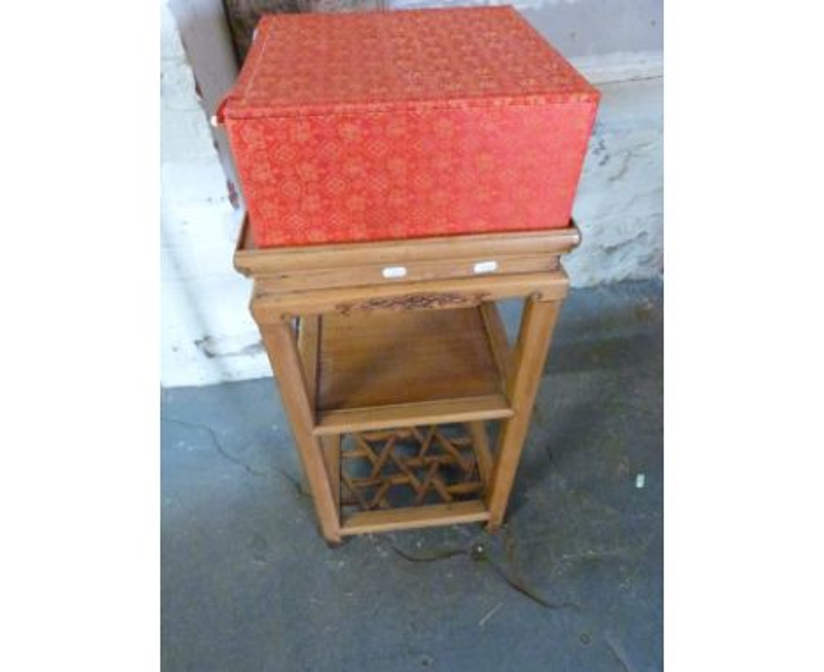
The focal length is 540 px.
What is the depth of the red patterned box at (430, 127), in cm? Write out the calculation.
Endpoints: (217, 119), (598, 103)
Real size ≈ 39.0 cm
Apparent size = sqrt((598 - 217)^2 + (119 - 103)^2) = 381 px
Depth = focal length * real size / apparent size = 540 * 39.0 / 381 = 55.3 cm
